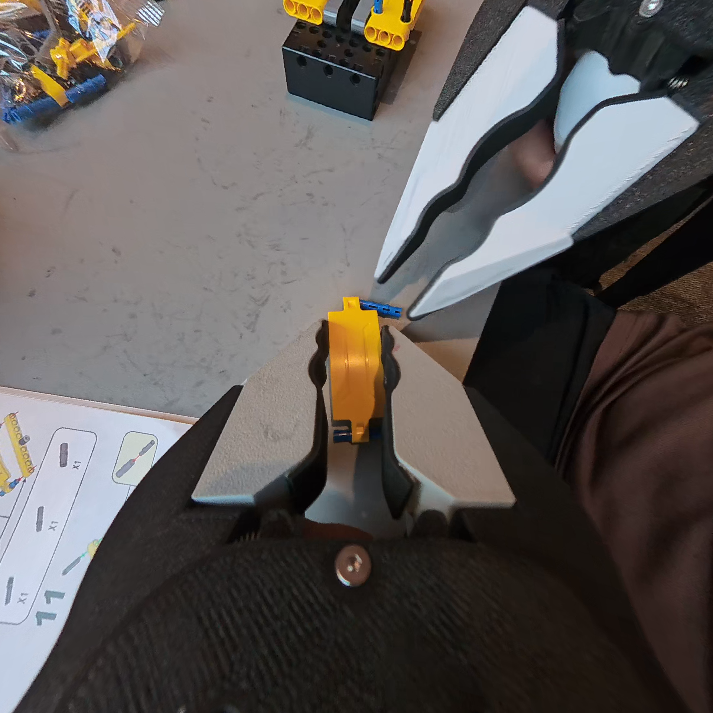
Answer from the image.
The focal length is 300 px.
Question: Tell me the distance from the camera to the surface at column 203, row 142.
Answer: 176mm

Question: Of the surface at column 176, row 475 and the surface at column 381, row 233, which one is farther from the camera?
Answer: the surface at column 381, row 233

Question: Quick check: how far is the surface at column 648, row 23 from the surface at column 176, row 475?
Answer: 177mm

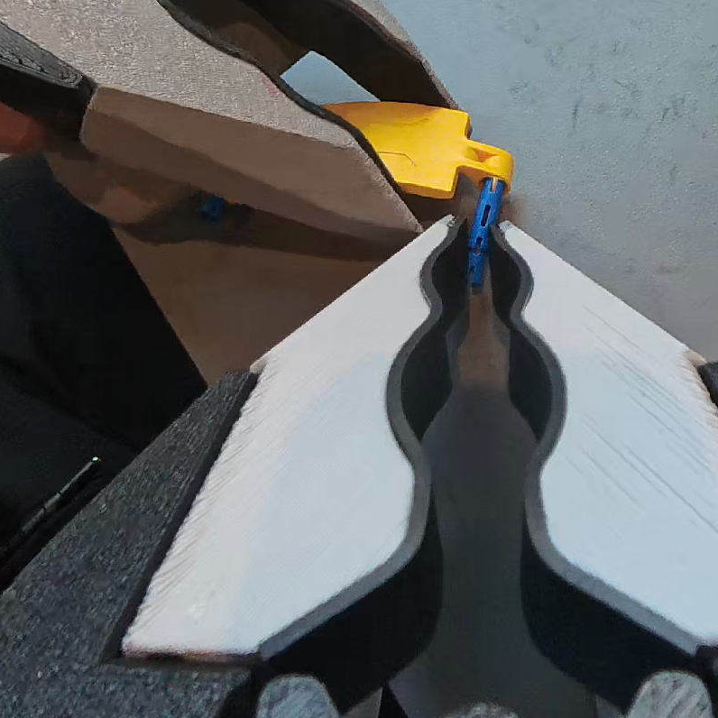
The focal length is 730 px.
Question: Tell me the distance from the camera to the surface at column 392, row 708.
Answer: 145mm

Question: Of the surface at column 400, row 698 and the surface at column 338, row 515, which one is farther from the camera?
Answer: the surface at column 400, row 698

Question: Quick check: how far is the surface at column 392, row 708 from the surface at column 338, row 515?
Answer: 83mm

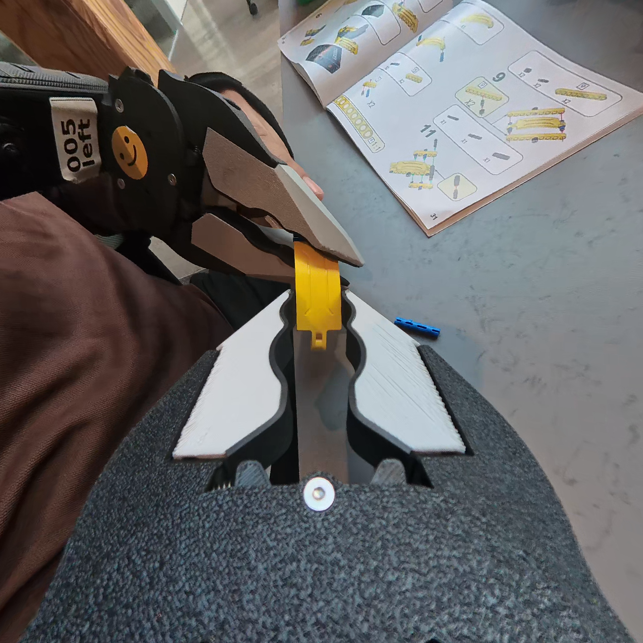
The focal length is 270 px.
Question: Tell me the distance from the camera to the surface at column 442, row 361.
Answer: 90mm

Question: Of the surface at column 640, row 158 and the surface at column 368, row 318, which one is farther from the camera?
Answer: the surface at column 640, row 158

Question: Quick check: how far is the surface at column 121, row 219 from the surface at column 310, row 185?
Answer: 255mm

